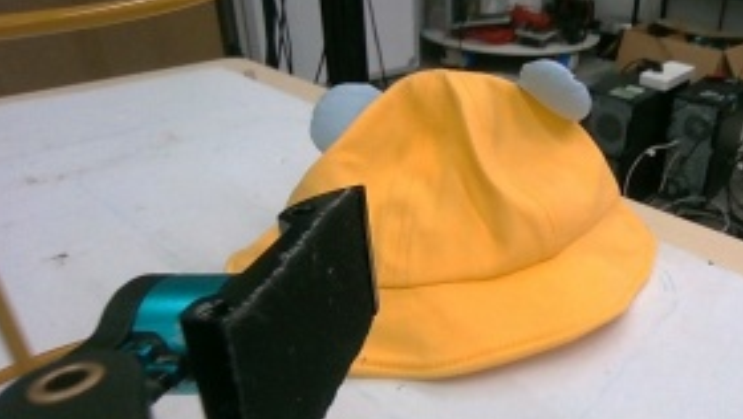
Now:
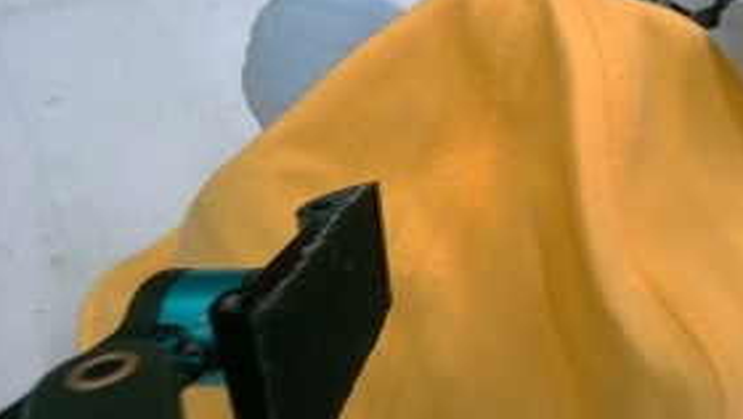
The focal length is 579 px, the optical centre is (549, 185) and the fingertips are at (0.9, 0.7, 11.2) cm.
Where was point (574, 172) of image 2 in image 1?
[469, 142]
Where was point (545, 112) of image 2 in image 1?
[452, 123]
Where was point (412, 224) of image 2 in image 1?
[400, 180]
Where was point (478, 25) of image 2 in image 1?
[417, 91]
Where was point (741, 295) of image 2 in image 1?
[558, 188]
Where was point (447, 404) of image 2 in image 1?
[432, 243]
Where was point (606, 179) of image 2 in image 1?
[483, 142]
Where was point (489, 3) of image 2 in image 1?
[420, 82]
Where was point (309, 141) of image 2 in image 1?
[351, 148]
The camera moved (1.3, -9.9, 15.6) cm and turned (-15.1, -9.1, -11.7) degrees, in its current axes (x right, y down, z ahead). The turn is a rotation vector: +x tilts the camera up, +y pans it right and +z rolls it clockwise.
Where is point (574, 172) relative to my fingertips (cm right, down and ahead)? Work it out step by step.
Match in image 1: (469, 142)
Lens distortion: small
Corrected for the turn = (469, 142) rotated by (15.1, 9.1, 11.7) degrees = (586, -23)
Parallax in y = -23 − 172 = -195 px
Pixels from centre = -23 − 185 = -208 px
Depth = (focal length × move down − pixels from centre × move ahead) ÷ parallax = (579 × (-9.9) − (-208) × 15.6) ÷ (-195) = (-5732.1 − (-3244.8)) ÷ (-195) = -2487.3 ÷ (-195) = 12.8 cm
Right of the camera = (x − centre x) × depth ÷ focal length = (574 − 549) × 12.8 ÷ 579 = 0.6 cm
Down from the camera = (y − centre y) × depth ÷ focal length = (172 − 185) × 12.8 ÷ 579 = -0.3 cm
From the fingertips = (right, down, depth) − fingertips = (0.6, -0.3, 12.8) − (0.9, 0.7, 11.2) = (-0.3, -1.0, 1.6) cm
Between the fingers? no
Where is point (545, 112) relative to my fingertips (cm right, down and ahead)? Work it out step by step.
Match in image 1: (452, 123)
Lens distortion: small
Corrected for the turn = (452, 123) rotated by (15.1, 9.1, 11.7) degrees = (573, -48)
Parallax in y = -48 − 112 = -160 px
Pixels from centre = -48 − 185 = -233 px
Depth = (focal length × move down − pixels from centre × move ahead) ÷ parallax = (579 × (-9.9) − (-233) × 15.6) ÷ (-160) = (-5732.1 − (-3634.8)) ÷ (-160) = -2097.3 ÷ (-160) = 13.1 cm
Right of the camera = (x − centre x) × depth ÷ focal length = (545 − 549) × 13.1 ÷ 579 = -0.1 cm
Down from the camera = (y − centre y) × depth ÷ focal length = (112 − 185) × 13.1 ÷ 579 = -1.7 cm
From the fingertips = (right, down, depth) − fingertips = (-0.1, -1.7, 13.1) − (0.9, 0.7, 11.2) = (-1.0, -2.4, 1.9) cm
Between the fingers? no
